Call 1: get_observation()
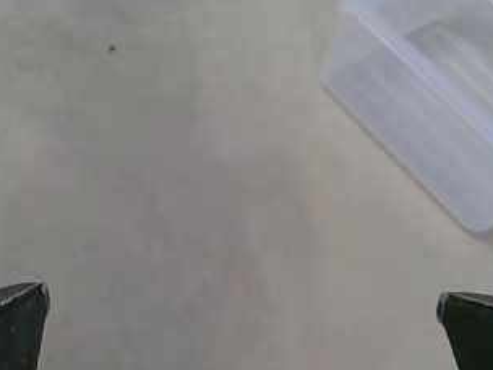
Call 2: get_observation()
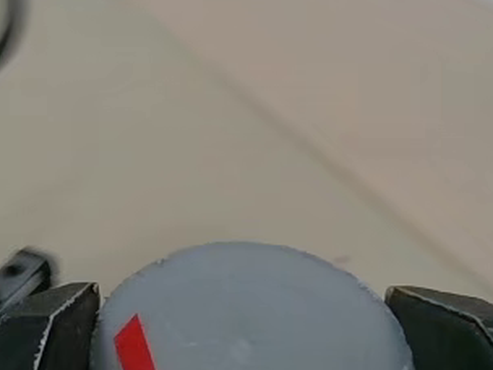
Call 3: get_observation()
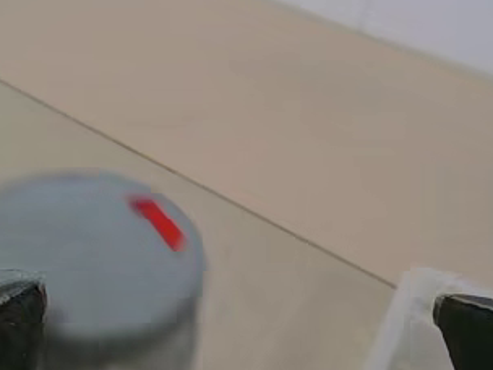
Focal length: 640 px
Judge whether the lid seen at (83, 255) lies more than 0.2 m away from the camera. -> No.
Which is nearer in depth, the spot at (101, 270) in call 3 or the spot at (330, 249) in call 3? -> Going with the spot at (101, 270) in call 3.
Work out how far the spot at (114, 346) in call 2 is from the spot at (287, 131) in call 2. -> My estimate is 0.354 m.
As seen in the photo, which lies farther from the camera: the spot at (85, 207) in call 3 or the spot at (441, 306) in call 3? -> The farther one is the spot at (85, 207) in call 3.
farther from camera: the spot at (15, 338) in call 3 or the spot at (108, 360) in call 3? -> That would be the spot at (108, 360) in call 3.
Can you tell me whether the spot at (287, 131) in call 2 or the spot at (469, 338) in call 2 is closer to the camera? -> The spot at (469, 338) in call 2, I think.
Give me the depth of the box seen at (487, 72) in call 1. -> About 0.313 m from the camera.
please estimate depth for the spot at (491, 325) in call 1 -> The camera is 0.091 m from the spot at (491, 325) in call 1.
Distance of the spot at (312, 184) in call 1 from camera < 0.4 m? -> Yes.
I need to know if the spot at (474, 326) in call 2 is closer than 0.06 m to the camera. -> No.
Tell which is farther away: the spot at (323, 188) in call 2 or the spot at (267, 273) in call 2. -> The spot at (323, 188) in call 2, it's more distant.
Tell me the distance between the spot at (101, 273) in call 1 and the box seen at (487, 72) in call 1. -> Roughly 0.212 m in a straight line.
